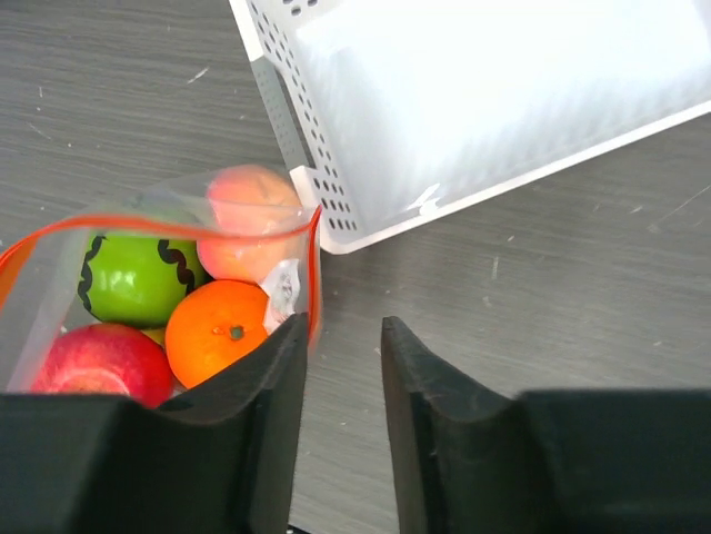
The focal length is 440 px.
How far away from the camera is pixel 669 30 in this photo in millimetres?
292

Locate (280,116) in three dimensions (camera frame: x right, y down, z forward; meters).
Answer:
(-0.045, -0.102, 0.286)

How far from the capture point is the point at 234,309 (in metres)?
0.25

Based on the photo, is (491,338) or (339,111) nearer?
(491,338)

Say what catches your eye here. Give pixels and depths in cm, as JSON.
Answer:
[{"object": "basket", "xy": [291, 134], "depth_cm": 28.5}]

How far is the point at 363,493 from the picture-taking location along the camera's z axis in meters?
0.37

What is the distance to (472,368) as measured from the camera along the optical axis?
0.34m

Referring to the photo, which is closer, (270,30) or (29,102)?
(270,30)

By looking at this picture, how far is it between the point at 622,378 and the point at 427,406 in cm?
30.8

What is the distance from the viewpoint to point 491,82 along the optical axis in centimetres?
32.4

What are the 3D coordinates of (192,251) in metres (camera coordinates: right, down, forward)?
(-0.098, -0.013, 0.272)

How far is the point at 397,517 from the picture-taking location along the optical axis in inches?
3.56

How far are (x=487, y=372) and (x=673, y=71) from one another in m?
0.24

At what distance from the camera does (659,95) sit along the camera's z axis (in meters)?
0.30

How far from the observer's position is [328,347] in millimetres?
372

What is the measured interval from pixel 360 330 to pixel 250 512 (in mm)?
296

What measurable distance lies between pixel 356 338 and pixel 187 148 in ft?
0.76
